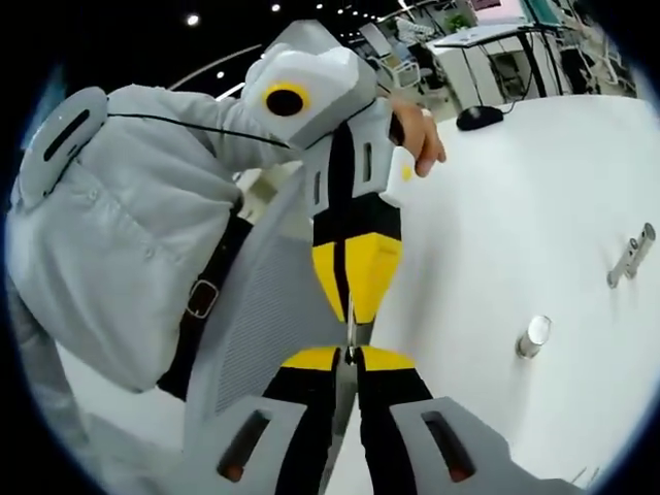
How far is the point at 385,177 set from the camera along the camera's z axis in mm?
103

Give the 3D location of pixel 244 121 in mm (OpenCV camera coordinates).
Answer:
(-141, -193, 260)

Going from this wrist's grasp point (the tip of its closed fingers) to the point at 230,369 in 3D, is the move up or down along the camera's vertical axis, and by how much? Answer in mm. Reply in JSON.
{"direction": "down", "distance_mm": 67}

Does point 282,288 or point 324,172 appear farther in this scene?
point 282,288

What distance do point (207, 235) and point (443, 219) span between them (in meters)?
0.299

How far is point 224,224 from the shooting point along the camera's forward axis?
0.241 m

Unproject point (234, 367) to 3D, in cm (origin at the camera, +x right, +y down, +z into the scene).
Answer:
(-11.5, 12.7, 19.3)

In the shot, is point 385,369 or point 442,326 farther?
point 442,326

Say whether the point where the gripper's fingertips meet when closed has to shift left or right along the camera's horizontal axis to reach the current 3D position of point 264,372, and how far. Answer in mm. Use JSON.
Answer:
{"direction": "left", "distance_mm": 88}

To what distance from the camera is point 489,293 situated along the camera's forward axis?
180 mm

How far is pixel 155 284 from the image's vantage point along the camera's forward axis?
161 mm

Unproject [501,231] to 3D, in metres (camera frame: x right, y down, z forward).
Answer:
(0.188, -0.023, 0.203)

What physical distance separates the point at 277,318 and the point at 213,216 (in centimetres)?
14.5

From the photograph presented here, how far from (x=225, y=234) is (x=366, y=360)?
8.96 inches

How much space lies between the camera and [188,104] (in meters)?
0.214

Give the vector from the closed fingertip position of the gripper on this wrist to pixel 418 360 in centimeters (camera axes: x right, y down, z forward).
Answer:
(7.5, 4.9, 6.5)

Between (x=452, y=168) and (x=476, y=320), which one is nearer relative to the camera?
(x=476, y=320)

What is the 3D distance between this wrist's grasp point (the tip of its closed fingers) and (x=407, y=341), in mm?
114

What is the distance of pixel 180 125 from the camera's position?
21.2cm

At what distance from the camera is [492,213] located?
0.223m

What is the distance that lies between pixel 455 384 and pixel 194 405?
0.860 ft

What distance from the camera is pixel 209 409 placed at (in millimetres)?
152

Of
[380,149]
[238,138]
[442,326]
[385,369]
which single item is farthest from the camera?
[238,138]

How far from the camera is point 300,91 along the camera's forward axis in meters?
0.097

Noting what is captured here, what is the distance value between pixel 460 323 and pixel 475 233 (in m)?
0.111

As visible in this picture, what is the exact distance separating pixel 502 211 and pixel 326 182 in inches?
8.77

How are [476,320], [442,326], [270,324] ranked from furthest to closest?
[270,324] → [442,326] → [476,320]
